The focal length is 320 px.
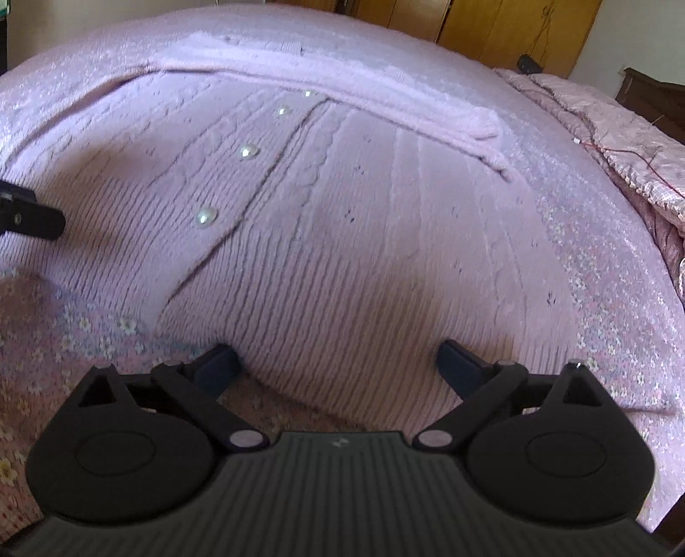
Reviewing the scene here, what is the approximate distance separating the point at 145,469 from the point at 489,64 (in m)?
3.144

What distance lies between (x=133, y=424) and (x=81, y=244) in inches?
5.52

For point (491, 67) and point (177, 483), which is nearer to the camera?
point (177, 483)

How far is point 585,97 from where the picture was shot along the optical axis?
0.822 meters

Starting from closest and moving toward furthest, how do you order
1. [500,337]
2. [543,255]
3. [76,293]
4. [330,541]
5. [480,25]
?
[330,541]
[76,293]
[500,337]
[543,255]
[480,25]

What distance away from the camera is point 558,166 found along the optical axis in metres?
0.415

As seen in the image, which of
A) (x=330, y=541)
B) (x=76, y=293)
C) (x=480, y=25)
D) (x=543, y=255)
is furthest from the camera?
(x=480, y=25)

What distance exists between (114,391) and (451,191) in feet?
0.836

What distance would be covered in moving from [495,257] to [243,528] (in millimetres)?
209

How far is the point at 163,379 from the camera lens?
0.074 m

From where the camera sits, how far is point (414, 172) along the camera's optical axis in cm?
25.0

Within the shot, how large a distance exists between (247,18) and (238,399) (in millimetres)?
996

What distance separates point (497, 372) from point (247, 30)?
791mm

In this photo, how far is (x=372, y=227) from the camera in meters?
0.189

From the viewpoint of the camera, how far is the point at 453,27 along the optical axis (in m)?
2.013

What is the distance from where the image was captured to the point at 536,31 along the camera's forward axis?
1846 mm

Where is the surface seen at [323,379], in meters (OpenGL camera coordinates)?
(-0.009, -0.046, -0.128)

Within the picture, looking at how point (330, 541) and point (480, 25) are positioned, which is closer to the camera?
point (330, 541)

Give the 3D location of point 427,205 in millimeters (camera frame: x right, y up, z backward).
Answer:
(61, 47, -221)

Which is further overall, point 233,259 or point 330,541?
point 233,259

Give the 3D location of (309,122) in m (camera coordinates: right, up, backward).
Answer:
(-0.032, 0.138, -0.272)

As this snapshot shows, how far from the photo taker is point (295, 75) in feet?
1.121

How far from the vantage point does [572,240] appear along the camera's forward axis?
0.259 metres
